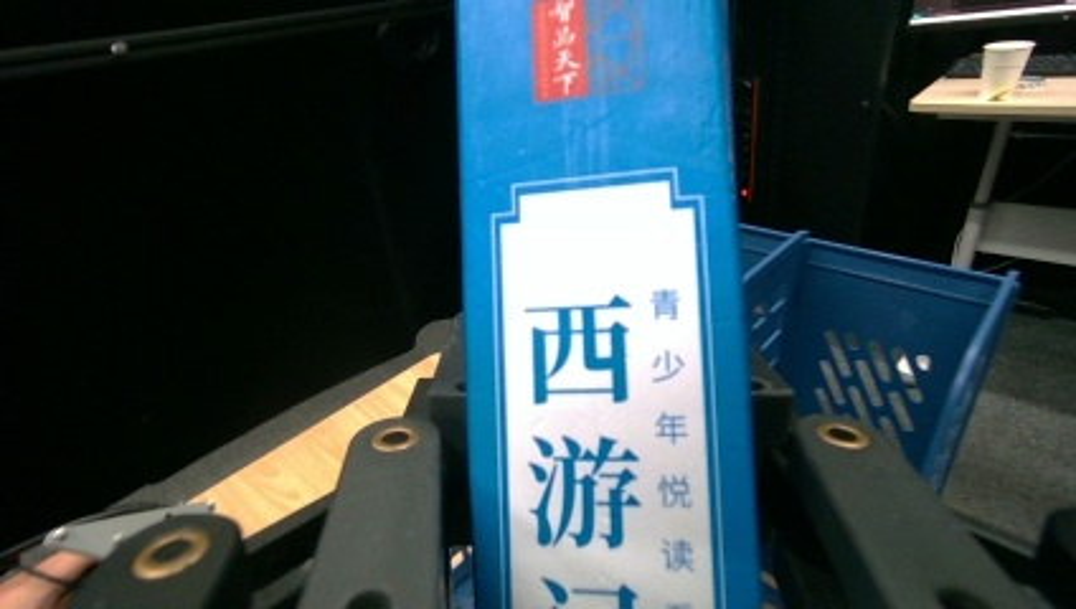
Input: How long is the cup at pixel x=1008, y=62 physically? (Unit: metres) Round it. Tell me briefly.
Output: I'd guess 0.11 metres.
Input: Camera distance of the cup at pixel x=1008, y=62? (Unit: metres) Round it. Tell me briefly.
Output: About 1.08 metres.
